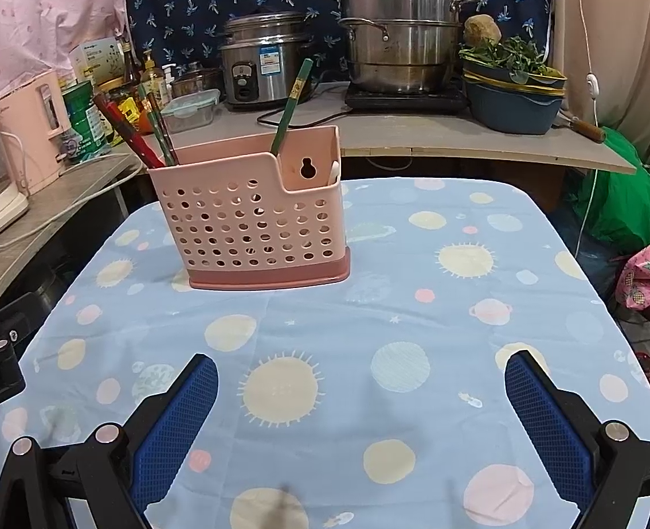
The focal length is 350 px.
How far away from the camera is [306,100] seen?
2.947ft

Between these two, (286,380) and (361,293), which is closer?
(286,380)

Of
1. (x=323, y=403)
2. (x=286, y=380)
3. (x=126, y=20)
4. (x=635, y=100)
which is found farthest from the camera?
(x=126, y=20)

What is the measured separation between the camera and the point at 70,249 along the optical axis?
0.62m

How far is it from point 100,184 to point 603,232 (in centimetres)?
112.1

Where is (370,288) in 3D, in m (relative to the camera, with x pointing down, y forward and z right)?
(0.024, 0.351, 0.045)

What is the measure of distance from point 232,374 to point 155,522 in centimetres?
14.6

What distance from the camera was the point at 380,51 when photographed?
2.168 ft

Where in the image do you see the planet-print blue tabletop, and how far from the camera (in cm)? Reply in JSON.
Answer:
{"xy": [415, 332], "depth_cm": 29.9}

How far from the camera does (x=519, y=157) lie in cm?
55.3

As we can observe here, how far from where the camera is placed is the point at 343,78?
1.08 metres

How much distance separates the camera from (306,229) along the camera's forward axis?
0.34 m

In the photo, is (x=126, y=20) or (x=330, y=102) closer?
(x=330, y=102)

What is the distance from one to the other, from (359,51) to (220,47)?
0.38m

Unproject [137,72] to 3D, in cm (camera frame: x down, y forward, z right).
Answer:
(-61.8, 92.4, -63.4)

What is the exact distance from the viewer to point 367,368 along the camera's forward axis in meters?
0.28

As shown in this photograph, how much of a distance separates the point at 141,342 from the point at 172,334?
3.8cm

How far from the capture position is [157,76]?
0.92m
